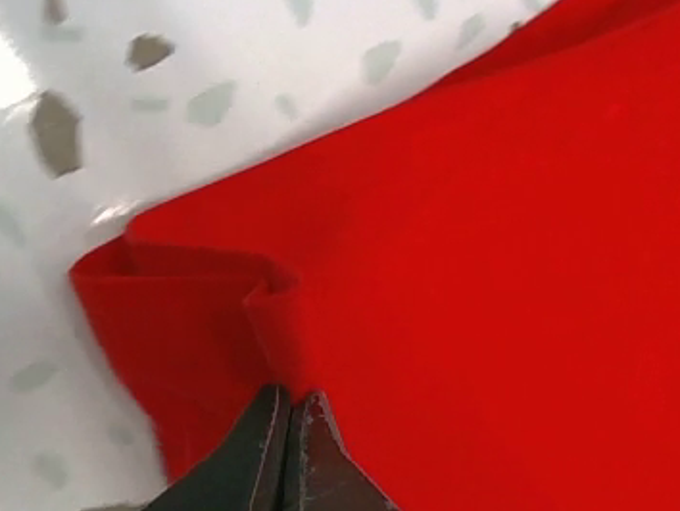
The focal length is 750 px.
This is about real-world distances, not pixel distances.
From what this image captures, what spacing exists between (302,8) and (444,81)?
0.173 ft

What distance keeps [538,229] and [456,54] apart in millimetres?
66

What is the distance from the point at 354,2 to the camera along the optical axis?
0.23 metres

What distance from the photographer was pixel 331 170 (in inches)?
8.83

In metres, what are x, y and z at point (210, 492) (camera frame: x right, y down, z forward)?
(-0.016, 0.029, 0.091)

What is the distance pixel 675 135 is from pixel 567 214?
0.06 m

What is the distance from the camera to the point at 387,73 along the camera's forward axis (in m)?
0.23

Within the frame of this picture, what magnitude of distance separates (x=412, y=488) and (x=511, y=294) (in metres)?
0.07

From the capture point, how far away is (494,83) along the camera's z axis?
0.814ft

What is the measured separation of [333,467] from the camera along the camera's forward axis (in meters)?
0.10

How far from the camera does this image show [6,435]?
0.618ft

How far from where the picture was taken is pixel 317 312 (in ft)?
0.73

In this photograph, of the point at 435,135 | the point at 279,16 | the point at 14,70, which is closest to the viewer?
the point at 14,70

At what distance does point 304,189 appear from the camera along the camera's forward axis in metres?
0.22

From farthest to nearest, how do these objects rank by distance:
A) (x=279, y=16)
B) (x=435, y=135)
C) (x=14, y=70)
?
(x=435, y=135) > (x=279, y=16) > (x=14, y=70)

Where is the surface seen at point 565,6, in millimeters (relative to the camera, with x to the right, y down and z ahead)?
(79, -87, 265)

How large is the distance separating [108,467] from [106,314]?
0.144 ft

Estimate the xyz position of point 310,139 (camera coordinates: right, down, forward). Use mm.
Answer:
(-9, -34, 223)

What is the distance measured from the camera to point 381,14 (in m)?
0.23

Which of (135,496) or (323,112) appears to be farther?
(323,112)

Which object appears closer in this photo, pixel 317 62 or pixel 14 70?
pixel 14 70

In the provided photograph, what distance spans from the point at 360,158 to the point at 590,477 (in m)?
0.15
